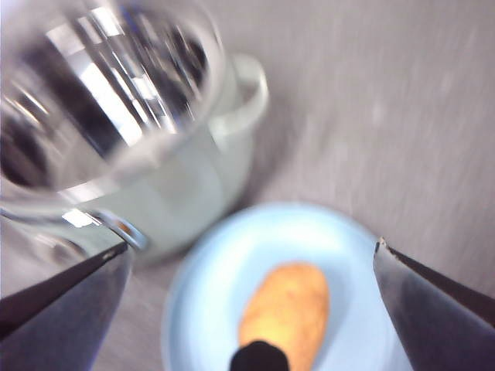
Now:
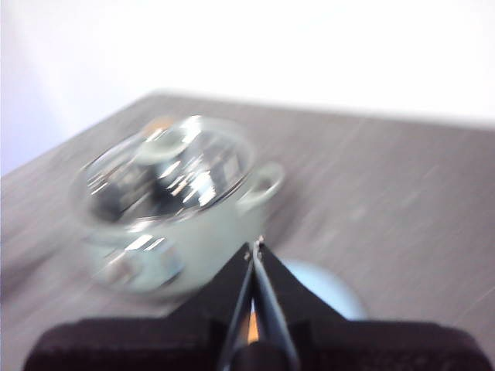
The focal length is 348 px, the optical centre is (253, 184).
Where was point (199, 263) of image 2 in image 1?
[167, 229]
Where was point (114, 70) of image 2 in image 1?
out of view
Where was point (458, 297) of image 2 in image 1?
out of view
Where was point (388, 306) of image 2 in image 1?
[430, 248]
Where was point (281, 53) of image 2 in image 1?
out of view
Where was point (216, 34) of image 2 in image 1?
out of view
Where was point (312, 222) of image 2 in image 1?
[314, 134]
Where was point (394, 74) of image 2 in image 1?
out of view
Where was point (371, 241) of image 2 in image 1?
[398, 155]
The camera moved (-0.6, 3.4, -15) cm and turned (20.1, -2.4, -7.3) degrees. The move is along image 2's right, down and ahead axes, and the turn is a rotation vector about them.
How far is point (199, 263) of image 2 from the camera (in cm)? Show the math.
In image 1: (167, 229)
Lens distortion: small
Without the rotation = (167, 229) rotated by (-20.1, 2.4, 7.3) degrees = (160, 351)
Shift in y = 351 - 263 = 88 px
Pixels from centre = 351 - 184 = 167 px
Depth = (focal length * move down - pixels from centre * move ahead) / shift = (348 * 3.4 - 167 * (-15)) / 88 = (1183.2 - (-2505)) / 88 = 3688.2 / 88 = 41.9 cm
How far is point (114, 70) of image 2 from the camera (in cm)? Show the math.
In image 1: out of view, so can't triangulate
Depth ~ 110.1 cm
